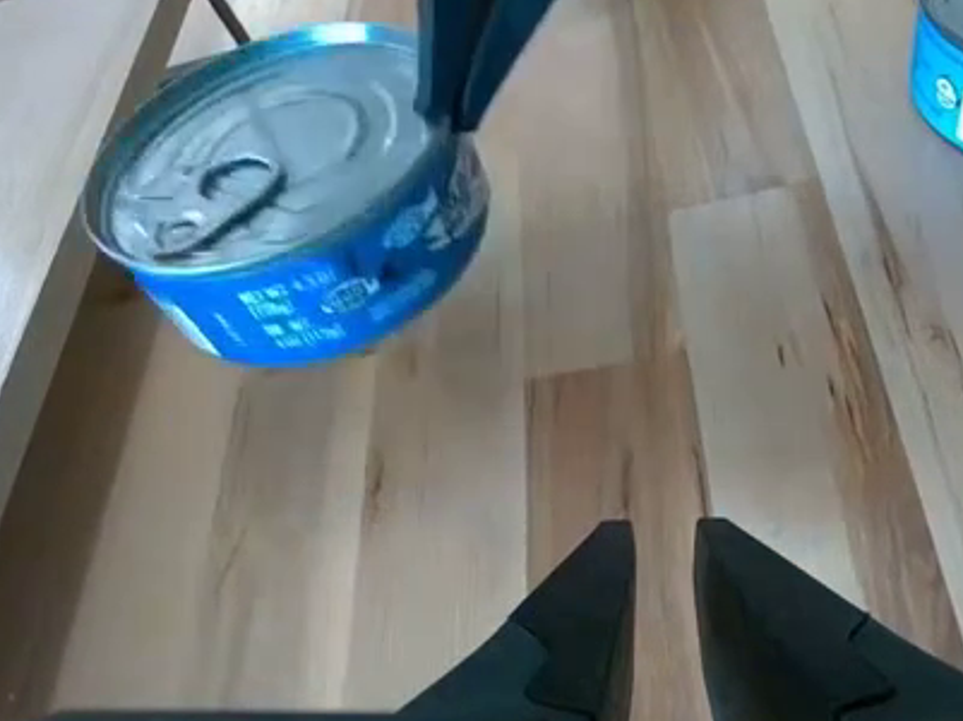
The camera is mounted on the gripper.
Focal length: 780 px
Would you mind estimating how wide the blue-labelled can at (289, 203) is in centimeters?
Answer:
7cm
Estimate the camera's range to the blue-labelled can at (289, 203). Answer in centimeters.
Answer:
16cm
